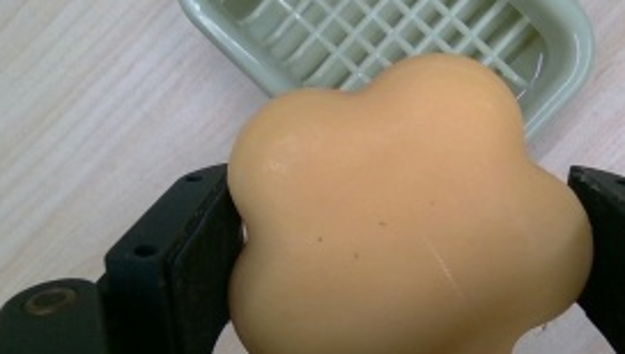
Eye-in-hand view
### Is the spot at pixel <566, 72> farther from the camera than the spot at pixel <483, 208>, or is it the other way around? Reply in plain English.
Ranking the spot at pixel <566, 72> and the spot at pixel <483, 208> by depth, the farther comes out as the spot at pixel <566, 72>.

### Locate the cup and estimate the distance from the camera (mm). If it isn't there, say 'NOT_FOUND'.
NOT_FOUND

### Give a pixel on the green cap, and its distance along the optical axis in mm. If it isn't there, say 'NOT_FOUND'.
NOT_FOUND

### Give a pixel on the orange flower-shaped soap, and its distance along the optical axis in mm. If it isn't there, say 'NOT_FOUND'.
<405, 235>, 79 millimetres

